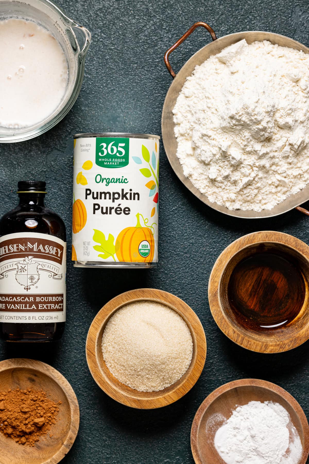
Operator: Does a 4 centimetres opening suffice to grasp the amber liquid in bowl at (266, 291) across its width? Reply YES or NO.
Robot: NO
